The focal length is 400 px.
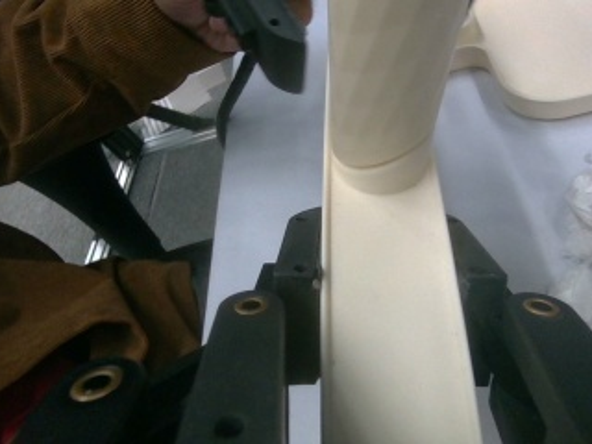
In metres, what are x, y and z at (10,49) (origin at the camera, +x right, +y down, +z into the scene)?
(-0.202, -0.123, 0.304)

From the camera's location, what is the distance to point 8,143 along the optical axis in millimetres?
351

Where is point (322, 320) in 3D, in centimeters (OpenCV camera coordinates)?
(0.5, 1.9, 7.6)

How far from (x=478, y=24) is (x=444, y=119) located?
0.092 meters

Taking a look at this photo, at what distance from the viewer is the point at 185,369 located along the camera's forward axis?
0.223 feet

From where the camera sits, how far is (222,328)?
6.6 centimetres

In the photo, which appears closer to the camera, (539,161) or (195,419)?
(195,419)

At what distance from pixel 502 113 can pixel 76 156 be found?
443 mm

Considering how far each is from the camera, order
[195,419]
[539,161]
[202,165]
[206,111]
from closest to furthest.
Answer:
[195,419] < [539,161] < [202,165] < [206,111]

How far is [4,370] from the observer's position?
274 millimetres

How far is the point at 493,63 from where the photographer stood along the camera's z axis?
26.6cm

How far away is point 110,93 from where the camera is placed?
1.034 ft

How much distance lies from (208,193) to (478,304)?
1.241 meters

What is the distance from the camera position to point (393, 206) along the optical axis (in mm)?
89

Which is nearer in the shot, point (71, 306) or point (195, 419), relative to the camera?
point (195, 419)

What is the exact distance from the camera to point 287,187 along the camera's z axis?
0.957 ft

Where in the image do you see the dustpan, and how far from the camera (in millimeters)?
[568,56], 259 millimeters
